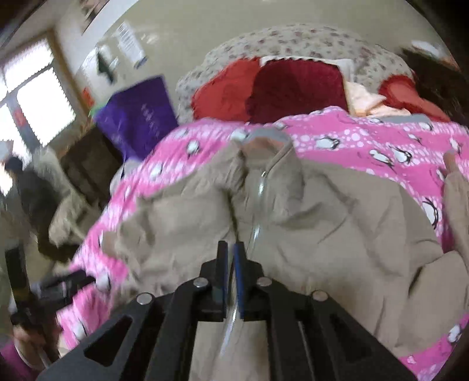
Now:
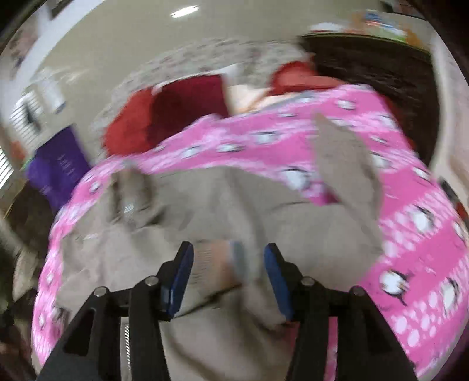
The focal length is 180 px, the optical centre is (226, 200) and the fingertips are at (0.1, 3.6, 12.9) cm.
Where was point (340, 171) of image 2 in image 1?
[464, 221]
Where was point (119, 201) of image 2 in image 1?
[245, 176]
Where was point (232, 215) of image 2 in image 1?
[396, 239]
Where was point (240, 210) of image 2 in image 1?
[404, 237]
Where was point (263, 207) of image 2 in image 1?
[413, 238]
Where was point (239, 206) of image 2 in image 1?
[405, 232]
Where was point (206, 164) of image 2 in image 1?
[365, 169]
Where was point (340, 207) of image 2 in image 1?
[460, 258]
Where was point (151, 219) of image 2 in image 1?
[299, 214]
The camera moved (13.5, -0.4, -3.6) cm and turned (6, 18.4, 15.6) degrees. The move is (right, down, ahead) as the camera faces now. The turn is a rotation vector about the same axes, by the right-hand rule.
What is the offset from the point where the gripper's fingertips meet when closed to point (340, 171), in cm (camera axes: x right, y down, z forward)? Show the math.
Same point in image 1: (464, 221)
Lens distortion: too large to triangulate
Depth: about 21.6 cm
Right of the camera: about 16.1 cm
Down from the camera: about -4.0 cm
Offset = (right, down, depth) - fingertips = (16.1, -4.0, 21.6) - (0.1, 3.6, 12.9) = (16.0, -7.6, 8.7) cm
Between the fingers? no
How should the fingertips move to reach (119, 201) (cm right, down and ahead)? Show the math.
Same point in image 1: (245, 176)
Lens distortion: too large to triangulate
Depth: about 28.4 cm
Right of the camera: about -19.4 cm
Down from the camera: about 0.3 cm
Offset = (right, down, depth) - fingertips = (-19.4, 0.3, 28.4) - (0.1, 3.6, 12.9) = (-19.5, -3.3, 15.5) cm
Between the fingers? no
